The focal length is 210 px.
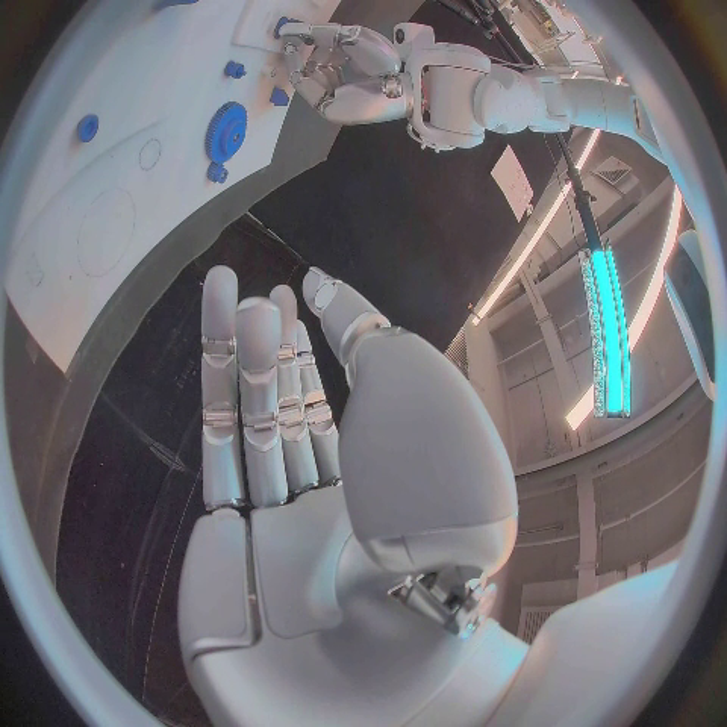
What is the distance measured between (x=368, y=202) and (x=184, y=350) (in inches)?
35.57

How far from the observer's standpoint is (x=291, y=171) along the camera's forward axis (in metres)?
0.413

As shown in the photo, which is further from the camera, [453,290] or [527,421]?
[527,421]

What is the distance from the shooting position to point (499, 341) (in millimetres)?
2464

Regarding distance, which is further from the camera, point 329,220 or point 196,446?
point 329,220

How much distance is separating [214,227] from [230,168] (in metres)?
0.084

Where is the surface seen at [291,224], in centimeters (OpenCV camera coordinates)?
(-29.8, -50.5, 82.3)

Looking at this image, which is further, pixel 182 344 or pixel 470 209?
pixel 470 209

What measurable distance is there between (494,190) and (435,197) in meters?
0.371

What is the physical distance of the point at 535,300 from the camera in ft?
6.175

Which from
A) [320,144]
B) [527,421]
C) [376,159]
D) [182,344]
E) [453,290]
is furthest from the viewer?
[527,421]

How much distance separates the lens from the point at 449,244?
3.023ft

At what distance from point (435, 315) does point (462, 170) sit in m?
0.649

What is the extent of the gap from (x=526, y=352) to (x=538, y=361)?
198mm

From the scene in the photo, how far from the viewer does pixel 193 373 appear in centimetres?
58.2

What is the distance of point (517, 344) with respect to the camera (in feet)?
7.493

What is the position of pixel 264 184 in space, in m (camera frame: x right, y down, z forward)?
(-0.186, -0.288, 0.325)

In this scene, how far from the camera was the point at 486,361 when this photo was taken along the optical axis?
2169mm

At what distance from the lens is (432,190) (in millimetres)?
806

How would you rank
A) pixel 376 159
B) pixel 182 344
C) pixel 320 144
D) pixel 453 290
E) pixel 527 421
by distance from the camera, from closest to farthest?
pixel 320 144 < pixel 182 344 < pixel 376 159 < pixel 453 290 < pixel 527 421

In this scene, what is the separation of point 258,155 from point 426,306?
980 millimetres

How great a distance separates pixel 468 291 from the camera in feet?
3.395

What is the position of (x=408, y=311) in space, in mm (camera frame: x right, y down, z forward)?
(276, -222, 1061)
